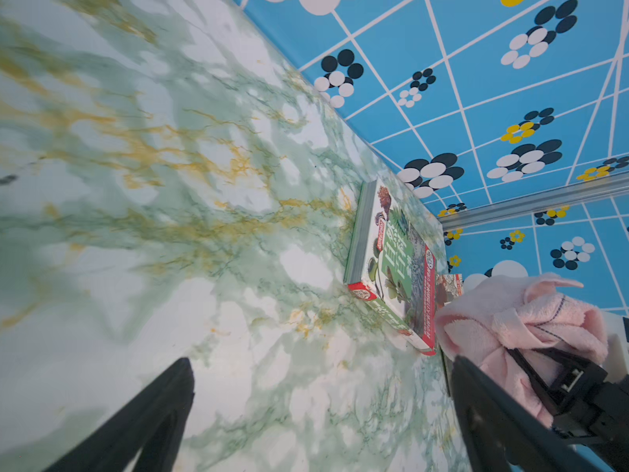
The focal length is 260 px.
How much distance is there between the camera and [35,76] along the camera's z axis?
0.484 feet

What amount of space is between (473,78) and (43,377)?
541mm

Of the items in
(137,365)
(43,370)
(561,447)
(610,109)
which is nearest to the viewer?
(561,447)

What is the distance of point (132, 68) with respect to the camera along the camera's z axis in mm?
188

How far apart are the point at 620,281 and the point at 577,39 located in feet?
1.66

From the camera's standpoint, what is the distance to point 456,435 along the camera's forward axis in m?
0.53

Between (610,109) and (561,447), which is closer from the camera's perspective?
(561,447)

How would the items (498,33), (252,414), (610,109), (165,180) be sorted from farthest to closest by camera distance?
(610,109) > (498,33) > (252,414) > (165,180)

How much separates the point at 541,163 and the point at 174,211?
0.71 m

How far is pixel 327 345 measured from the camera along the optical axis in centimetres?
29.6

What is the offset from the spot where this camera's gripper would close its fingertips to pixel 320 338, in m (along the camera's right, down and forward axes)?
(0.006, 0.057, 0.192)

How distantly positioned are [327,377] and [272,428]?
0.08m

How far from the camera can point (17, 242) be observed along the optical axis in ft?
0.44

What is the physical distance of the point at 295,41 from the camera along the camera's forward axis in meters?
0.35

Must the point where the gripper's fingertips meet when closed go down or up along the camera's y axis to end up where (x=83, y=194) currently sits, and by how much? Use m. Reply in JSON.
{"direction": "up", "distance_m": 0.069}

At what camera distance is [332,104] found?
1.465ft

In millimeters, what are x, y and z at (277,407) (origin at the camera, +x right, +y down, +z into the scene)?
(-31, 136, 232)

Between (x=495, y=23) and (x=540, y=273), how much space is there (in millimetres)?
572

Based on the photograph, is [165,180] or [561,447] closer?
[561,447]

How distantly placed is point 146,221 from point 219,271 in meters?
0.06

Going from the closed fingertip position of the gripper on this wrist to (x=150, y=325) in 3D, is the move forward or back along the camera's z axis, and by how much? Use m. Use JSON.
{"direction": "forward", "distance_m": 0.074}

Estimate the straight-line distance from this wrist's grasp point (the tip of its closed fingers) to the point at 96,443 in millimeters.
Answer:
61

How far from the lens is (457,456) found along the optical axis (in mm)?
516

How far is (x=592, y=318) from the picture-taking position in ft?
0.96

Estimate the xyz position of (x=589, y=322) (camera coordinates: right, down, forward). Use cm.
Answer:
(30.4, 9.0, 29.4)

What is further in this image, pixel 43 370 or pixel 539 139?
pixel 539 139

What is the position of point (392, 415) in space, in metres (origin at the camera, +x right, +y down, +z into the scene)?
(0.107, 0.229, 0.373)
